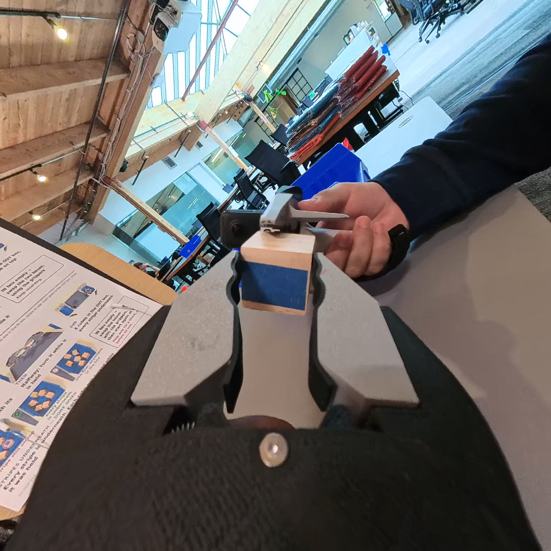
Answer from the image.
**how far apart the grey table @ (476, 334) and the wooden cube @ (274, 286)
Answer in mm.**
Estimated: 160 mm.

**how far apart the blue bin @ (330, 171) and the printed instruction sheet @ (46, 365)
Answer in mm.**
Estimated: 578 mm.

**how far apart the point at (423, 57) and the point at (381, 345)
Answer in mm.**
Estimated: 6007 mm.

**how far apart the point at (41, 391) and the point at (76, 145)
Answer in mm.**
Estimated: 5541 mm.

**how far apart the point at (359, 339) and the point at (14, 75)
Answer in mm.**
Estimated: 4602 mm.

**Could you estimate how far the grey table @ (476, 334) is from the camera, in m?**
The camera is 0.181 m from the grey table @ (476, 334).

